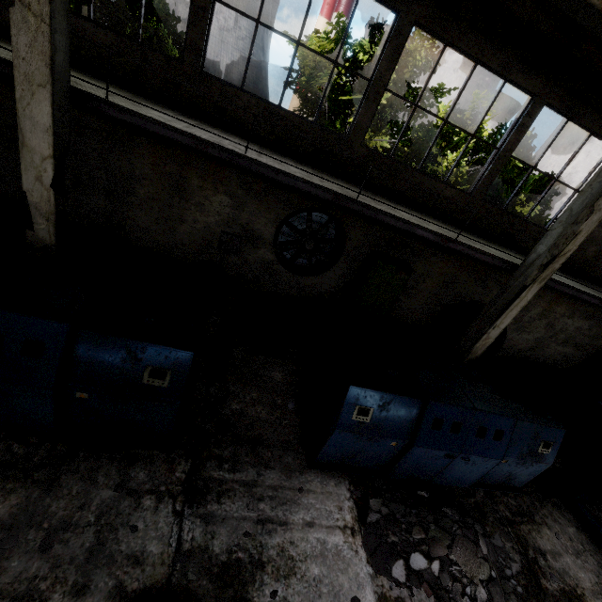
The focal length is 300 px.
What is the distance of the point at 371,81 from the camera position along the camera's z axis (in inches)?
282

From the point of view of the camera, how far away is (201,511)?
4.23m

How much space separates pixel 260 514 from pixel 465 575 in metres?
3.26

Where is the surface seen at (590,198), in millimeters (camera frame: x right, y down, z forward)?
(5935, -2113, 6176)

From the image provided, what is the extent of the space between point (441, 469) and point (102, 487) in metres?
5.73

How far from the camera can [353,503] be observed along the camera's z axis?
514 centimetres

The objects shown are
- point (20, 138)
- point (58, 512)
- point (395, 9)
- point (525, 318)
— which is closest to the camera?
point (58, 512)

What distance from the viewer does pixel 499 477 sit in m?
6.45

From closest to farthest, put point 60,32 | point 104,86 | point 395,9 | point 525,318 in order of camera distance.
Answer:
point 60,32
point 104,86
point 395,9
point 525,318

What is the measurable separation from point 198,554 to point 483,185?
10.5 metres

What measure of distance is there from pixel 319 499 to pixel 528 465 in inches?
182

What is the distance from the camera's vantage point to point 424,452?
544 cm

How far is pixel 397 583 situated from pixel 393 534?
0.62 metres

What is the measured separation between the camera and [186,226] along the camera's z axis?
8.52 meters

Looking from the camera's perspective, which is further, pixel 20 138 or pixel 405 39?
pixel 405 39

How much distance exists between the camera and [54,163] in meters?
4.80

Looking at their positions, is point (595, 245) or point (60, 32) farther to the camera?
point (595, 245)

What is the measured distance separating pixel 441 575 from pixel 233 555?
318 cm

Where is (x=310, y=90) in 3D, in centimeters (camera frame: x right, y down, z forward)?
(41, -882, 1263)

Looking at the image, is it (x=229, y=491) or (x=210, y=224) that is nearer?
(x=229, y=491)

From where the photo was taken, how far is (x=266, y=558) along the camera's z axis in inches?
160

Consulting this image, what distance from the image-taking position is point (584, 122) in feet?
26.4

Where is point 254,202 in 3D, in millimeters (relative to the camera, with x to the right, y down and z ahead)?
(-1291, -2725, 8344)
